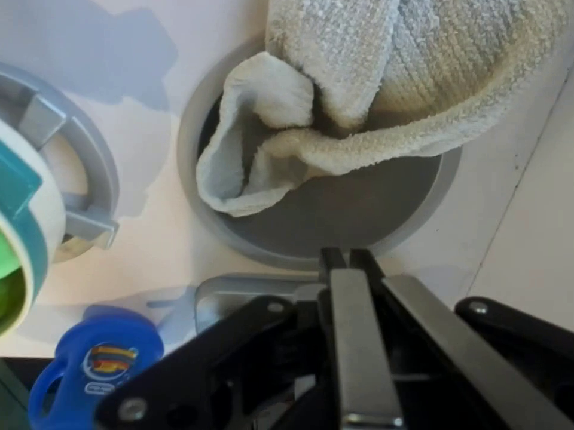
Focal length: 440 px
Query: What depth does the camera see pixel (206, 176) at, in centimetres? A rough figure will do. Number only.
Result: 26
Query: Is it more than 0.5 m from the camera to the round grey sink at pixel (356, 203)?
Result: no
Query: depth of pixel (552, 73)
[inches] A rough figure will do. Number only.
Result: 9
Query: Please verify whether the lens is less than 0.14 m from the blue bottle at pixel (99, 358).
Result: no
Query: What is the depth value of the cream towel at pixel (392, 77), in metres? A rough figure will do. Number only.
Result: 0.22
